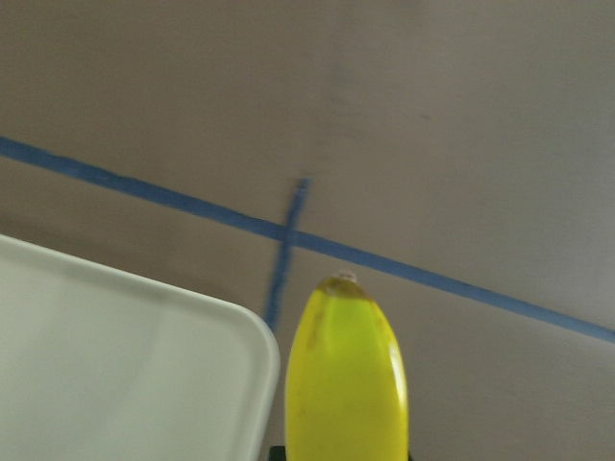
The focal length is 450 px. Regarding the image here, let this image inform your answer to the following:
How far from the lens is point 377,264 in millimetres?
318

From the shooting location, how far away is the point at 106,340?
0.25 m

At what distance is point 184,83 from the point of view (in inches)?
10.82

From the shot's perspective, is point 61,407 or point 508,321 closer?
point 61,407

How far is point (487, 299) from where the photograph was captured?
0.35m

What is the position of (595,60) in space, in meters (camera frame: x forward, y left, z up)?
(0.401, -0.259, 0.156)

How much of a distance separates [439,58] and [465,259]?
15.6 centimetres

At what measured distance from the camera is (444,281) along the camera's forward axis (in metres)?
0.34

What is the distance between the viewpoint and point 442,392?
335mm

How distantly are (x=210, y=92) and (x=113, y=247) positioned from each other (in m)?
0.11

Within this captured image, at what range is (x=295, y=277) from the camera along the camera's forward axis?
0.30 meters

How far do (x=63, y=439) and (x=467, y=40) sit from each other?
15.19 inches

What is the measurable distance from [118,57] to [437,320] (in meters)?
0.28

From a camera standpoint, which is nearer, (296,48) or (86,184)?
(86,184)

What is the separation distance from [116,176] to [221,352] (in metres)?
0.12

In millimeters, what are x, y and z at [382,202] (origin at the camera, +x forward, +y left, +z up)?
(321, -54, 22)

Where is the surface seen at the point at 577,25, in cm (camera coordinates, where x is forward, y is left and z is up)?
(39.4, -23.9, 18.4)

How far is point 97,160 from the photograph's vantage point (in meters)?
0.26

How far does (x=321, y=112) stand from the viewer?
30.6 cm

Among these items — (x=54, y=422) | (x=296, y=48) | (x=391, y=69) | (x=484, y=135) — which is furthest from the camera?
(x=484, y=135)

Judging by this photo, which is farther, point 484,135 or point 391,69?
point 484,135

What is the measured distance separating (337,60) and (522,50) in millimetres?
171

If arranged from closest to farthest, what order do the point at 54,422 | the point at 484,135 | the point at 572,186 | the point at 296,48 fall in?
the point at 54,422 < the point at 296,48 < the point at 484,135 < the point at 572,186
